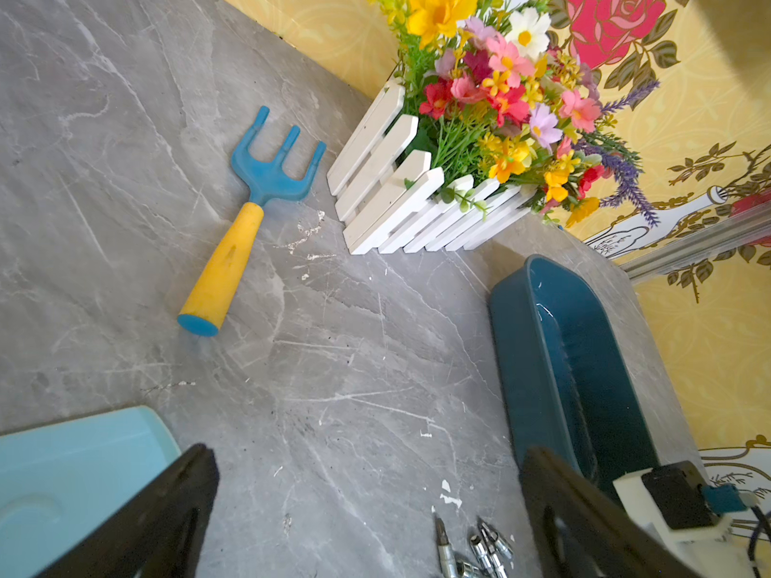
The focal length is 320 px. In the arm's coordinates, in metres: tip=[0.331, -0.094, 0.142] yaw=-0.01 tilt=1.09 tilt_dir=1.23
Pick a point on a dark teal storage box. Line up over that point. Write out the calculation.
Dark teal storage box: pixel (571, 402)
Going straight down, the gripper lands at: (245, 472)
Offset right in the picture ≈ 0.390 m
Offset up in the picture ≈ 0.074 m
Picture right, in the arm's axes = (cos(yaw), sin(yaw)) = (cos(-0.01), sin(-0.01)) = (1.000, -0.010)
Picture up, in the arm's axes = (-sin(yaw), cos(yaw)) = (0.010, 1.000)
Move = offset right × picture right + offset up × picture up = 0.390 × (1.000, -0.010) + 0.074 × (0.010, 1.000) = (0.391, 0.070) m
Goal = tip + move = (0.331, -0.094) + (0.391, 0.070) = (0.722, -0.024) m
Length of the move = √(0.391² + 0.070²) = 0.397 m
Lined up already (within 0.02 m)? 0.397 ≥ 0.02, so no
